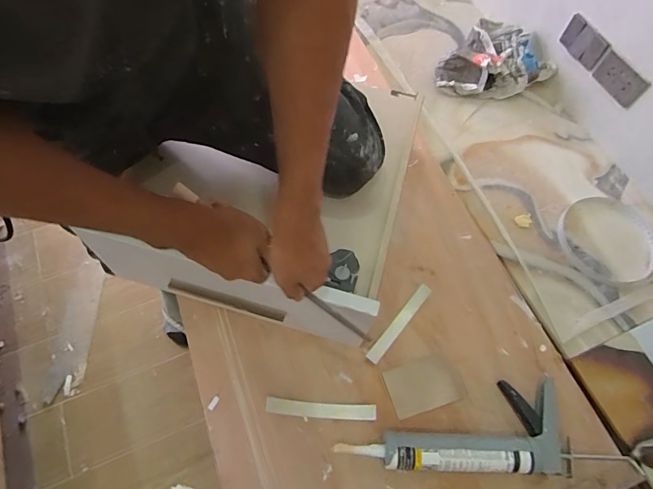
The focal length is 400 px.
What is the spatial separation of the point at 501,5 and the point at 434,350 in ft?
3.351

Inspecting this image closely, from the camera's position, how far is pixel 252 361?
690 mm

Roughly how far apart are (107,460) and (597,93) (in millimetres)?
1533

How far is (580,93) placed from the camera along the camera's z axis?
103.1 centimetres

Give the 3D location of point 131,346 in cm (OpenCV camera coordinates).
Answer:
(-58.0, 30.5, 119.7)

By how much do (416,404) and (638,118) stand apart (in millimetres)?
852

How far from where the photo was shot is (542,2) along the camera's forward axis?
3.496 feet

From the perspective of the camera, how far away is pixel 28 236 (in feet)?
4.364

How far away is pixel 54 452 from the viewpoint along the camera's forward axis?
1026mm

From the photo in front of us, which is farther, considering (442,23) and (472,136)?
(442,23)

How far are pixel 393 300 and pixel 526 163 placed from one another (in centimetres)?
55.2

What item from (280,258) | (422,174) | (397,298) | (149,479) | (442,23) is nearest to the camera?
(280,258)

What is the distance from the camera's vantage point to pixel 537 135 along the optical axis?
104.7 centimetres

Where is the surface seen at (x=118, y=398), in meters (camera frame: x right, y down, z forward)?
(-0.579, 0.431, 1.120)

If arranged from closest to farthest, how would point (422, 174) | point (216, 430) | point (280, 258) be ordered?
point (280, 258) < point (216, 430) < point (422, 174)

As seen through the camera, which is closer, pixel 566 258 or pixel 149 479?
pixel 566 258

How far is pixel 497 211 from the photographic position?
936mm

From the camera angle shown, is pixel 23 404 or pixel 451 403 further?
pixel 23 404

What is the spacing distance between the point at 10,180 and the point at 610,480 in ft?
2.677

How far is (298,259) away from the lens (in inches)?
16.42

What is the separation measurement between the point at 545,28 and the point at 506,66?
15.3 centimetres

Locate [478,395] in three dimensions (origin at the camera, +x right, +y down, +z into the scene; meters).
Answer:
(0.252, 0.251, 0.671)

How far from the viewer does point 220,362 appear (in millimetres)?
687
